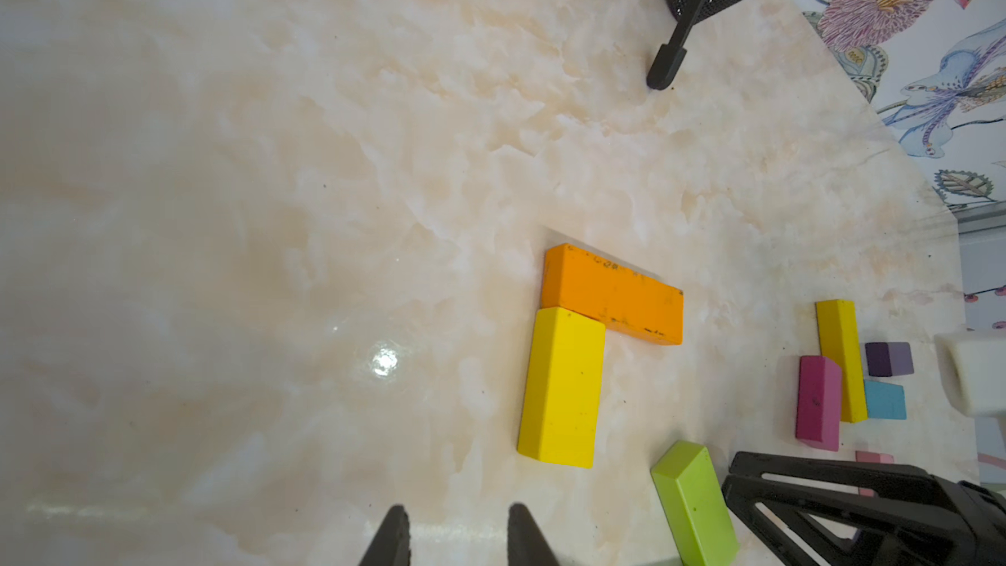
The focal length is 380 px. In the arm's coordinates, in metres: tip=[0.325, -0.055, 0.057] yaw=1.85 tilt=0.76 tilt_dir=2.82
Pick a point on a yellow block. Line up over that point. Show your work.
Yellow block: at (562, 389)
Going straight down, the gripper lands at: (398, 480)
Offset right in the image ≈ 0.066 m
Offset up in the image ≈ 0.030 m
Image right, in the arm's axes = (cos(yaw), sin(yaw)) = (cos(1.85), sin(1.85)) = (-0.276, 0.961)
Image up, in the arm's axes = (-sin(yaw), cos(yaw)) = (-0.961, -0.276)
Move = offset right × image right + offset up × image up = 0.066 × (-0.276, 0.961) + 0.030 × (-0.961, -0.276) = (-0.047, 0.055) m
Goal = tip + move = (0.325, -0.055) + (-0.047, 0.055) = (0.278, 0.000) m
Distance to move = √((-0.047)² + 0.055²) = 0.072 m
Lined up before the move (within 0.02 m)? 0.072 ≥ 0.02, so no
